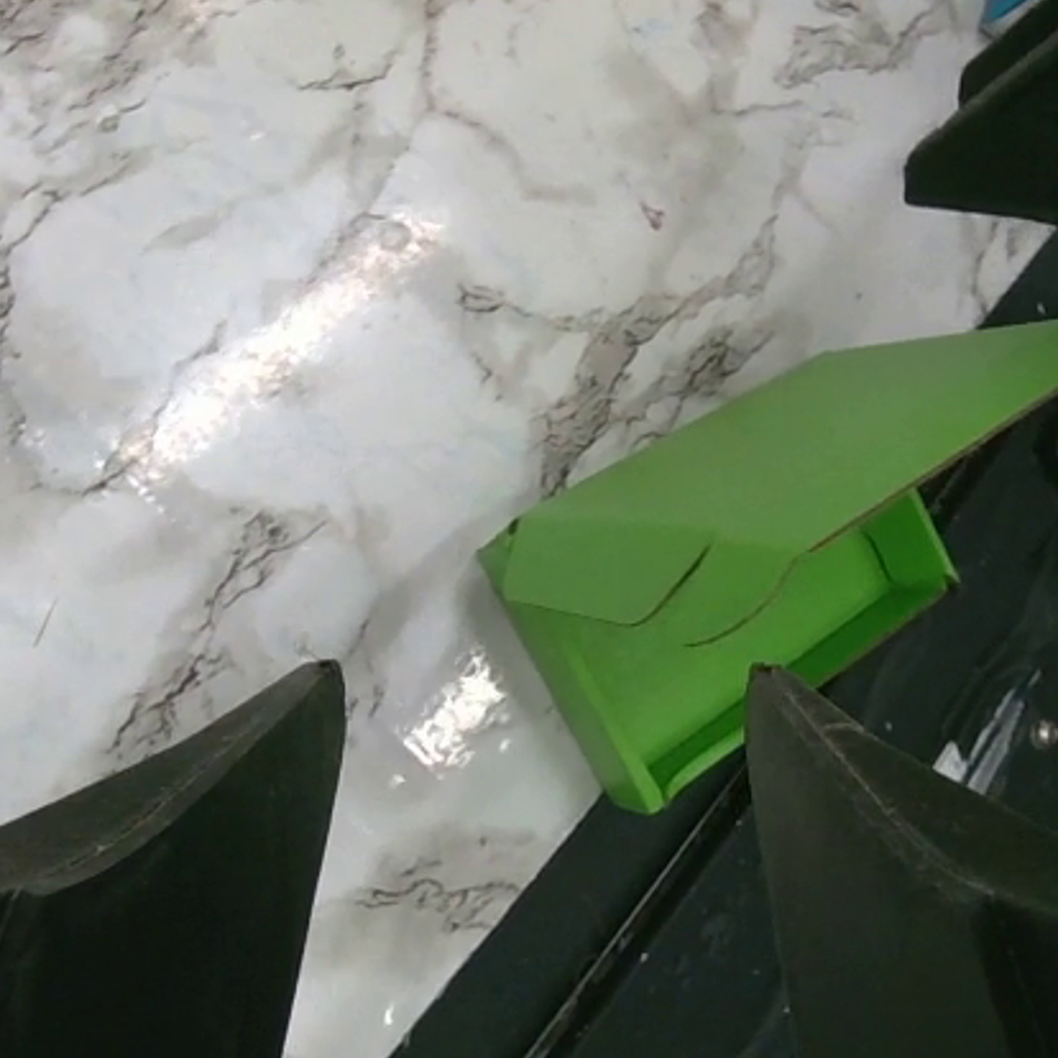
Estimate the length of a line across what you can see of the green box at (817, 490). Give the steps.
True span ≈ 14.8 cm
Edge pixels: (553, 691), (1036, 325)
Apparent span = √((1036 - 553)² + (691 - 325)²) = 606 px
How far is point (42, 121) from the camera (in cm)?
24.0
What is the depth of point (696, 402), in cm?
31.1
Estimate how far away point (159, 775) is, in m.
0.10
